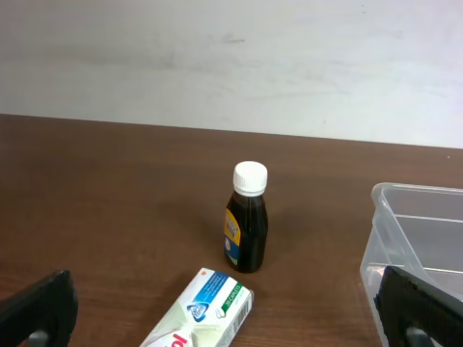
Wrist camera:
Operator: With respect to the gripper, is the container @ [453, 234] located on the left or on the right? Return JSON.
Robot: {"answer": "right"}
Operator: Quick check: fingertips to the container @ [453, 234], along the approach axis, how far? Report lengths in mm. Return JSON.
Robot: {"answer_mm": 173}
